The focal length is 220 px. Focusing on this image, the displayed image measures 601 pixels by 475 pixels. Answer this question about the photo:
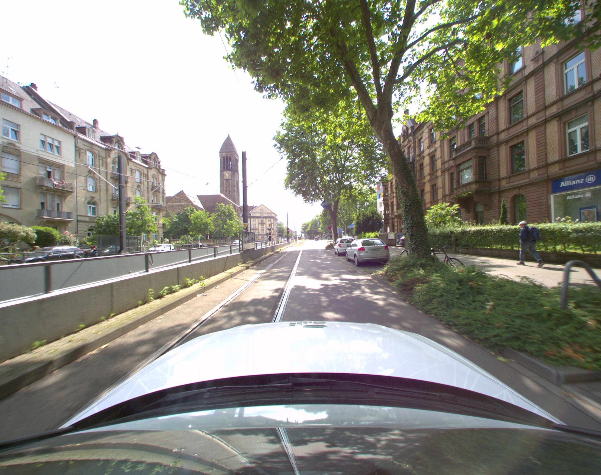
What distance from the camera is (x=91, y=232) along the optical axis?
3241cm

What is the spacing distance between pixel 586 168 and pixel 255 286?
62.5 feet

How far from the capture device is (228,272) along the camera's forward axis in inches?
381

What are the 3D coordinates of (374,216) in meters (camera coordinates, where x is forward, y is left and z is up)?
(39.97, -12.33, 3.37)

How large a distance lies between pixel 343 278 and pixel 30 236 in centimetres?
2885

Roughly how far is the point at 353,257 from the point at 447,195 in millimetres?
19340

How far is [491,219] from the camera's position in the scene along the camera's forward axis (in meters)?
19.0

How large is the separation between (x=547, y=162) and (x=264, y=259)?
1990 cm

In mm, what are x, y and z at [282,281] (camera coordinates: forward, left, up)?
(8035, 811, -1600)

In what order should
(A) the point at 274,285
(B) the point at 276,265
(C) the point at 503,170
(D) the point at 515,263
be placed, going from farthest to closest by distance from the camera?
(C) the point at 503,170
(B) the point at 276,265
(D) the point at 515,263
(A) the point at 274,285

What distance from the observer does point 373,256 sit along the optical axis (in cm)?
1133

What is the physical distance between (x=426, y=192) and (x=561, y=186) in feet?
51.3

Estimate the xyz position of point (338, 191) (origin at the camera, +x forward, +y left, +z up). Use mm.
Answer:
(30552, -4584, 6010)

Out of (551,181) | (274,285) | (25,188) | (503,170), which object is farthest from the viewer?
(25,188)

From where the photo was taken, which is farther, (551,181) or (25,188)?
(25,188)

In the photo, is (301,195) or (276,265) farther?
(301,195)

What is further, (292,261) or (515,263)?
(292,261)

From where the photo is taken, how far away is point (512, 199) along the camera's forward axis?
57.1 feet

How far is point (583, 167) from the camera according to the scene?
41.6 feet

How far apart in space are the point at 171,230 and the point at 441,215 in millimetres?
76157

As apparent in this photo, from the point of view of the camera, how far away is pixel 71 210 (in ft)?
96.5

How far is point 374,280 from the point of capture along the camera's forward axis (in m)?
7.99

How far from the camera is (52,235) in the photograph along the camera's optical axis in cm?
2357
